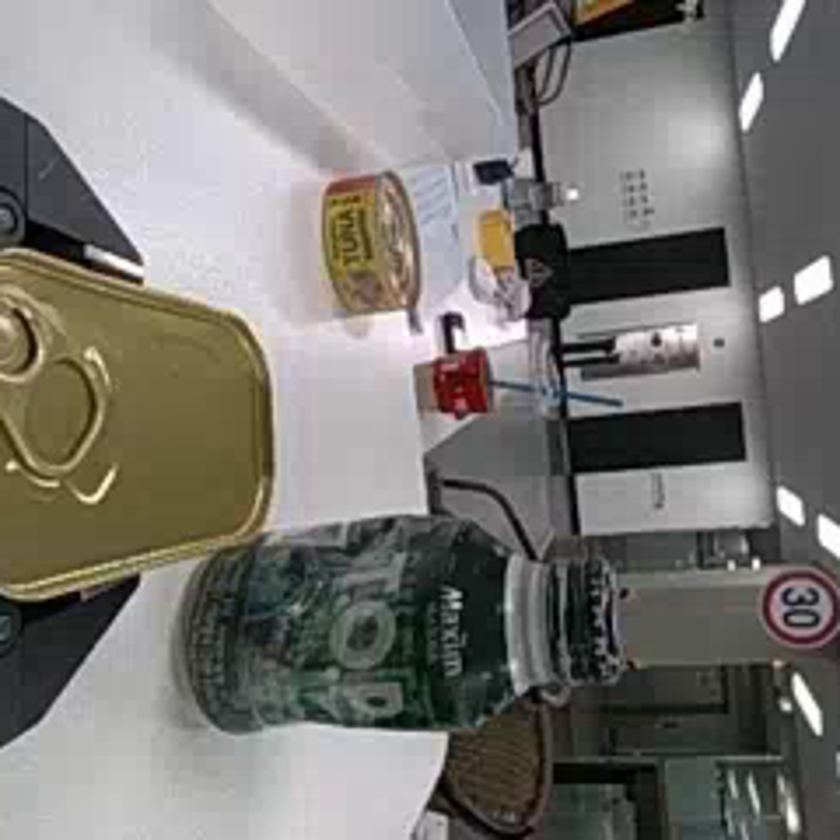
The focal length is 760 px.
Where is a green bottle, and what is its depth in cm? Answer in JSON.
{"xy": [379, 624], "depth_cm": 21.9}
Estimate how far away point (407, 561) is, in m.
0.232
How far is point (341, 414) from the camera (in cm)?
39.3
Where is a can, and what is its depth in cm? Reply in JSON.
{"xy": [369, 232], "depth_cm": 38.5}
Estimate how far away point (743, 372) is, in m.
8.891
